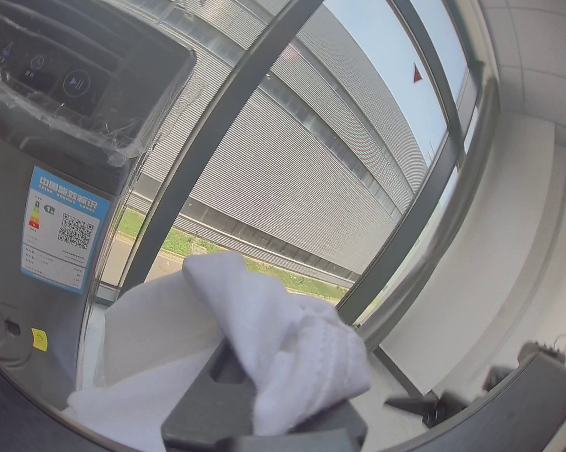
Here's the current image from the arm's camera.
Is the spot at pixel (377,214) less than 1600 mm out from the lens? Yep
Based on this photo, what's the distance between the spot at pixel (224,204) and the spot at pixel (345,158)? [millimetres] 608 mm
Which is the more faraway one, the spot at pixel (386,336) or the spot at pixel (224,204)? The spot at pixel (386,336)
